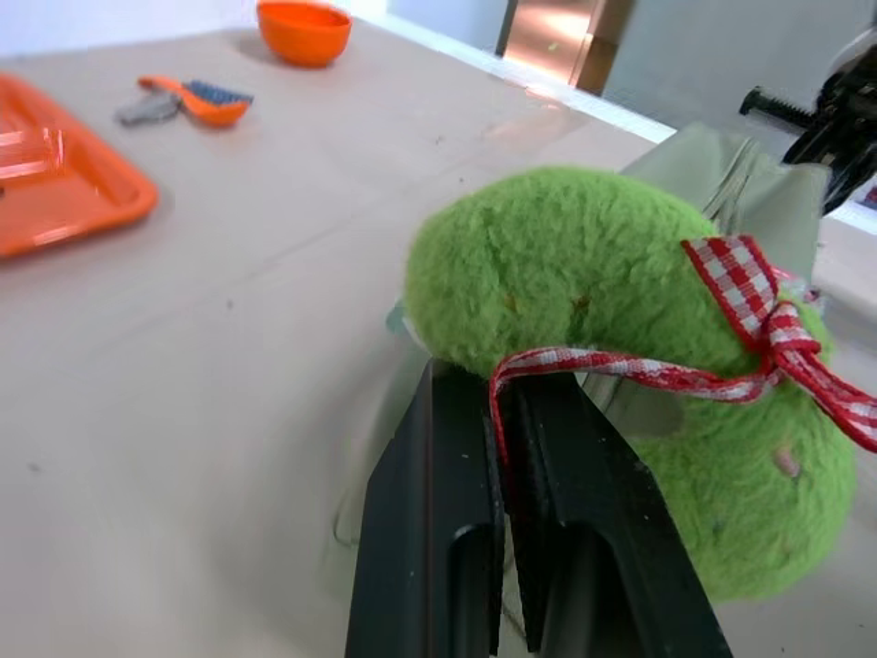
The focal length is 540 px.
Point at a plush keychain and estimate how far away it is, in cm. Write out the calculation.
Pixel: (558, 267)
Edges: (430, 218), (851, 498)
Span in the image = √((851 - 430)² + (498 - 218)²) = 506 px
True span ≈ 8.0 cm
Depth = focal length × true span / span in the image = 540 × 8.0 / 506 = 8.5 cm
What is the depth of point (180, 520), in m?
0.213
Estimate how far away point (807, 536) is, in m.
0.080
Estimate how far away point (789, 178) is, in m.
0.214
